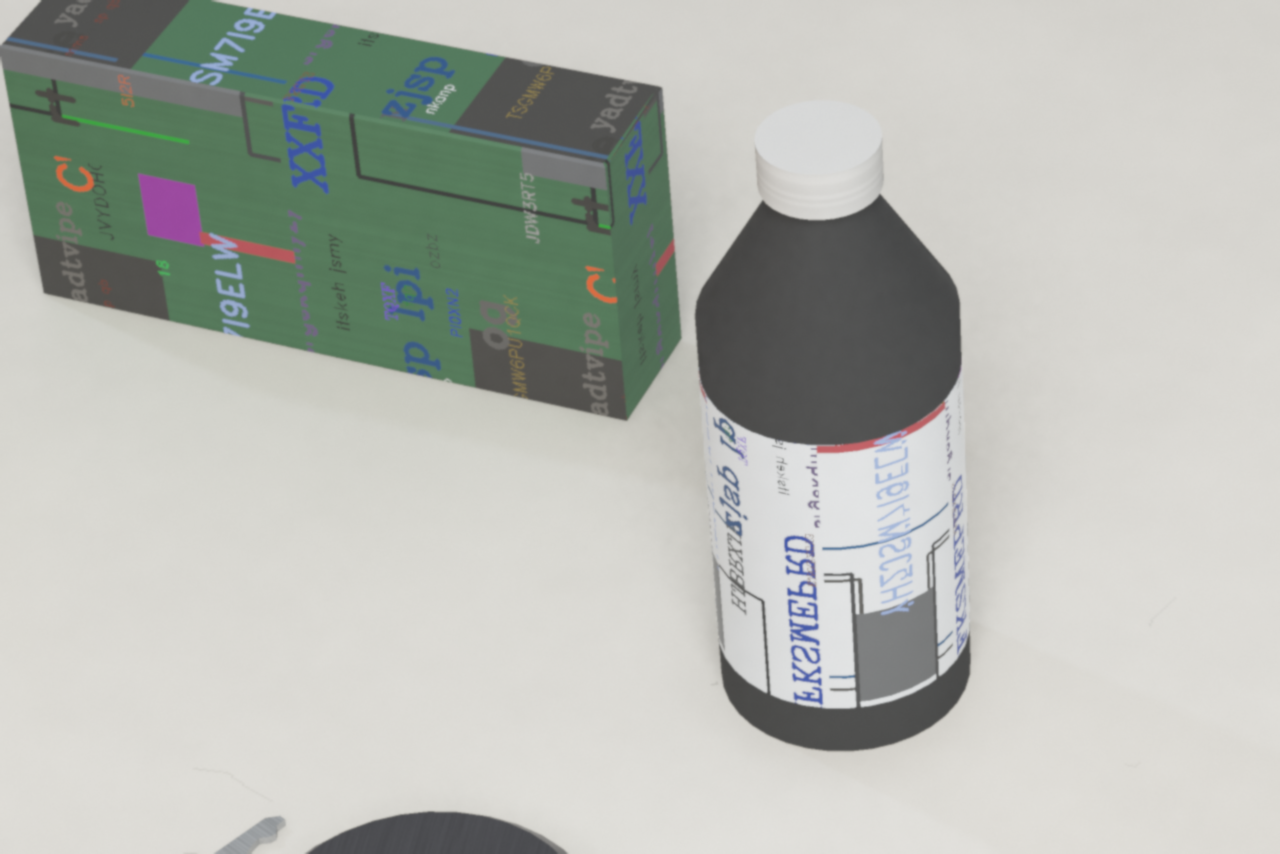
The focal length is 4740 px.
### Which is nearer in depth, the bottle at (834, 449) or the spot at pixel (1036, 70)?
bottle at (834, 449)

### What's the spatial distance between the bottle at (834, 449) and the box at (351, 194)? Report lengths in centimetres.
21

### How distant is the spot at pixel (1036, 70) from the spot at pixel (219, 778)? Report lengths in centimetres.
37

